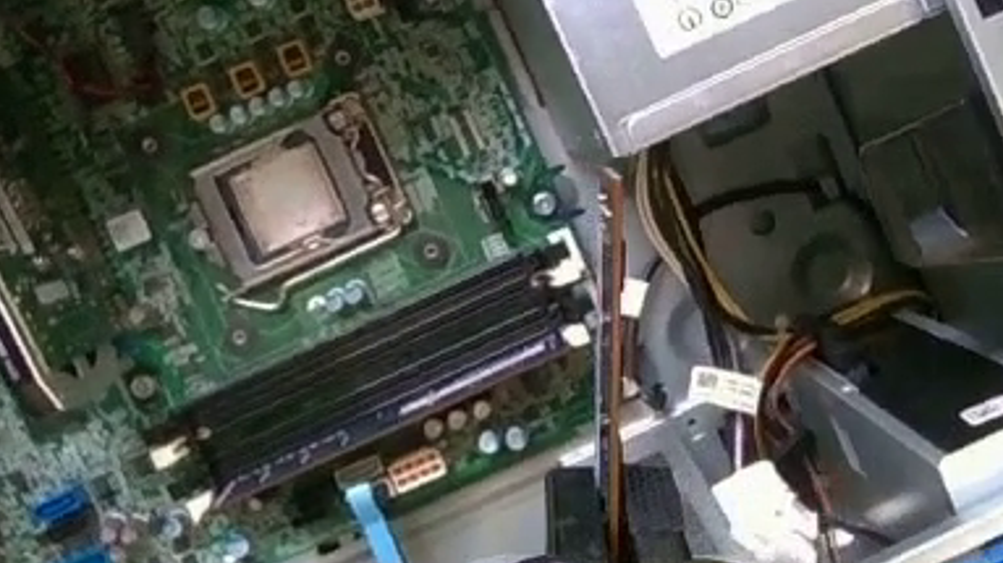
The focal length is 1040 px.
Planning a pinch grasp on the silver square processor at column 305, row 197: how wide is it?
Around 6.7 centimetres across.
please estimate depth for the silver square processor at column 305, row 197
Its depth is about 36.3 centimetres.
